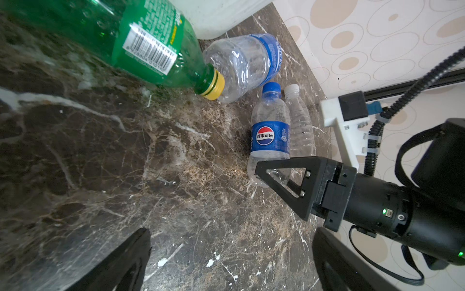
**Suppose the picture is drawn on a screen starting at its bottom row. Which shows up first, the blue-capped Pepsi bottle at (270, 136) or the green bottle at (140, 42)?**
the blue-capped Pepsi bottle

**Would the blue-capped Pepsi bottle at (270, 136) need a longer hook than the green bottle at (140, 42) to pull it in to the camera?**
yes

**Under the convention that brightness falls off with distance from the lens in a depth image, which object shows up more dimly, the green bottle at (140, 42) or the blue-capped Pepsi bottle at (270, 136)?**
the blue-capped Pepsi bottle

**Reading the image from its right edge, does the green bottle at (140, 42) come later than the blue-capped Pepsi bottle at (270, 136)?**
yes

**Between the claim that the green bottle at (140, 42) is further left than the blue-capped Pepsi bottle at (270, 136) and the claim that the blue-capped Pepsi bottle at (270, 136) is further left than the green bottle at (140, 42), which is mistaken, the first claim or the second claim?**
the second claim

